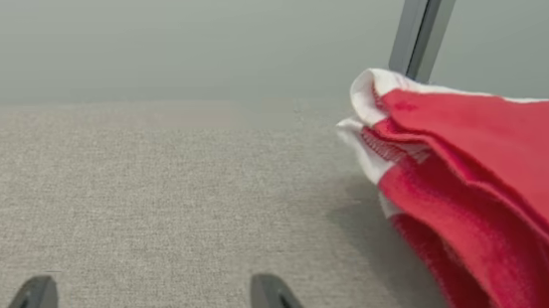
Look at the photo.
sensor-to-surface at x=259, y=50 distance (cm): 68.1
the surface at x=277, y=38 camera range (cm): 67.9
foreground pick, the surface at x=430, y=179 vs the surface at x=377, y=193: surface at x=430, y=179
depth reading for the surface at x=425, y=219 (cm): 18.0
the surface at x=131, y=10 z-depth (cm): 62.1
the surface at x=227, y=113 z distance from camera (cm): 37.1
